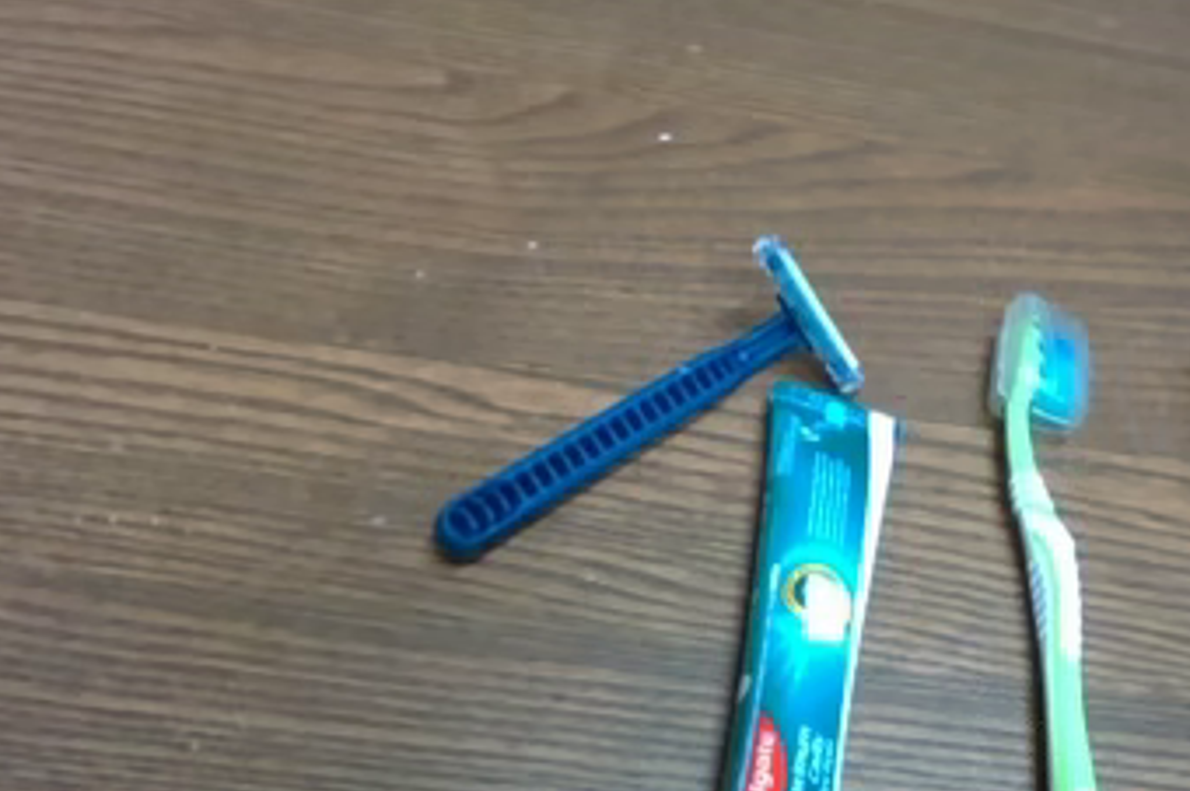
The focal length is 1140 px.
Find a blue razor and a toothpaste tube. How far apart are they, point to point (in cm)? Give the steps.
Blue razor: pixel (593, 449), depth: about 25.8 cm
Toothpaste tube: pixel (827, 432), depth: about 26.6 cm
Offset across the image: about 5.4 cm
Depth offset = 26.6 - 25.8 = 0.8 cm
Distance = sqrt(offset across the image^2 + depth offset^2) = sqrt(5.4^2 + 0.8^2) = 5.5 cm
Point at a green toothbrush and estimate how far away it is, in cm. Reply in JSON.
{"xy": [1044, 386], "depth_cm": 29.7}
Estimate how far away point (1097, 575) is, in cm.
26.9
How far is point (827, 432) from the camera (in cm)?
26.6
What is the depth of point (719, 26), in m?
0.389
